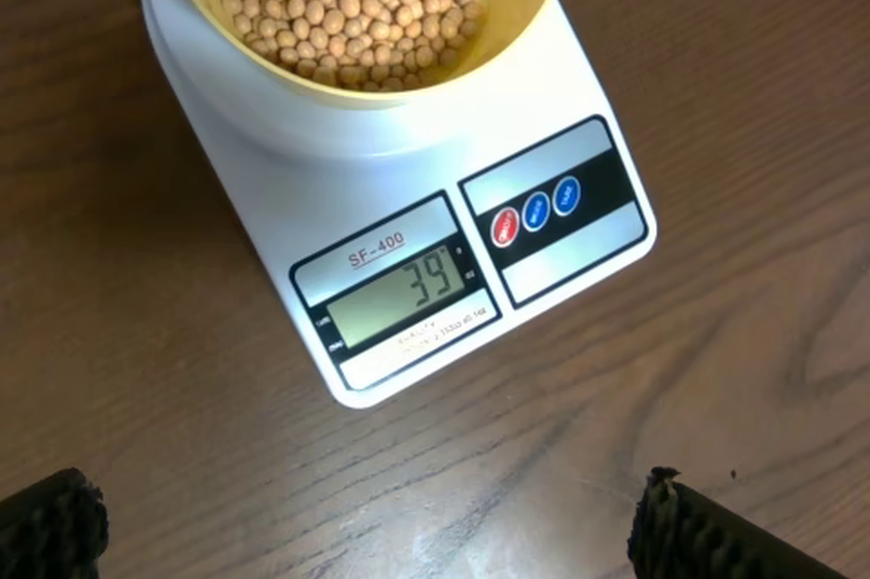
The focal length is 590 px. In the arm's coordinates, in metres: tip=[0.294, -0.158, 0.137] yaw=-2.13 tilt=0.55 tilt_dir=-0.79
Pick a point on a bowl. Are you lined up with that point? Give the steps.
Bowl: pixel (507, 15)
Spot straight below the gripper: (324, 414)
Offset right in the picture ~ 0.051 m
Offset up in the picture ~ 0.132 m
Picture right, in the arm's axes = (cos(yaw), sin(yaw)) = (cos(-2.13), sin(-2.13)) = (-0.531, -0.848)
Picture up, in the arm's axes = (-sin(yaw), cos(yaw)) = (0.848, -0.531)
Move = offset right * picture right + offset up * picture up = 0.051 * (-0.531, -0.848) + 0.132 * (0.848, -0.531) = (0.085, -0.113) m
Target = tip + move = (0.294, -0.158) + (0.085, -0.113) = (0.379, -0.271) m
Length of the move = sqrt(0.085**2 + (-0.113)**2) = 0.141 m
Lined up (within 0.02 m)? 0.141 >= 0.02, so no
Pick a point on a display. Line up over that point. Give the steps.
Display: pixel (422, 281)
Spot straight below the gripper: (324, 414)
Offset right in the picture ~ 0.035 m
Offset up in the picture ~ 0.053 m
Picture right, in the arm's axes = (cos(yaw), sin(yaw)) = (cos(-2.13), sin(-2.13)) = (-0.531, -0.848)
Picture up, in the arm's axes = (-sin(yaw), cos(yaw)) = (0.848, -0.531)
Move = offset right * picture right + offset up * picture up = 0.035 * (-0.531, -0.848) + 0.053 * (0.848, -0.531) = (0.026, -0.058) m
Target = tip + move = (0.294, -0.158) + (0.026, -0.058) = (0.320, -0.216) m
Length of the move = sqrt(0.026**2 + (-0.058)**2) = 0.064 m
Lined up before the move (within 0.02 m)? 0.064 >= 0.02, so no
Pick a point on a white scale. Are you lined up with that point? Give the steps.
White scale: pixel (438, 212)
Spot straight below the gripper: (324, 414)
Offset right in the picture ~ 0.041 m
Offset up in the picture ~ 0.080 m
Picture right, in the arm's axes = (cos(yaw), sin(yaw)) = (cos(-2.13), sin(-2.13)) = (-0.531, -0.848)
Picture up, in the arm's axes = (-sin(yaw), cos(yaw)) = (0.848, -0.531)
Move = offset right * picture right + offset up * picture up = 0.041 * (-0.531, -0.848) + 0.080 * (0.848, -0.531) = (0.046, -0.077) m
Target = tip + move = (0.294, -0.158) + (0.046, -0.077) = (0.340, -0.235) m
Length of the move = sqrt(0.046**2 + (-0.077)**2) = 0.090 m
Lined up (within 0.02 m)? 0.090 >= 0.02, so no
